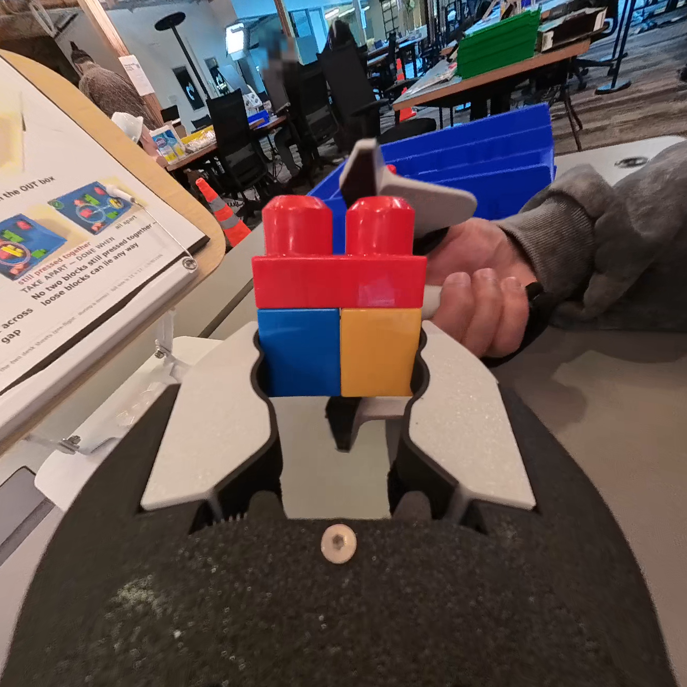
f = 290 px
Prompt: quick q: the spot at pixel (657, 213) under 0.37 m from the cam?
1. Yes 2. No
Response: 1

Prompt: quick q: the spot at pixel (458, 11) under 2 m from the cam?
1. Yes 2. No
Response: 2

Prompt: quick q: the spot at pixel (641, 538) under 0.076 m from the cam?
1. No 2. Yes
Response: 1

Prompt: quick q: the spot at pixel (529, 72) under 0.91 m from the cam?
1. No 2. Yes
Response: 1

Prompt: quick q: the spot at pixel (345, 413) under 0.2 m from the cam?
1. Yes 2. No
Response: 1

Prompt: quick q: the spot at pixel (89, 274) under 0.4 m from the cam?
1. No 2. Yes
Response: 2

